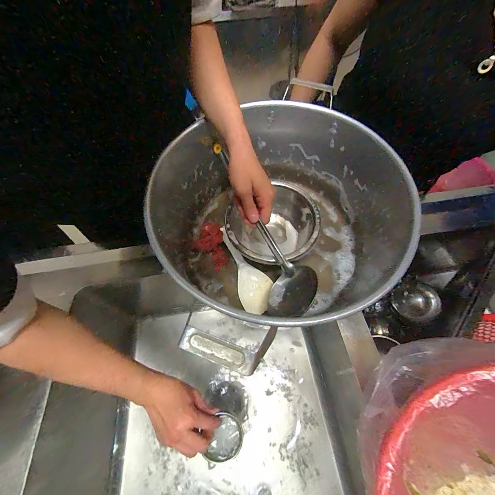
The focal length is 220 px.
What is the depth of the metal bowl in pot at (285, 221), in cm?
45.1
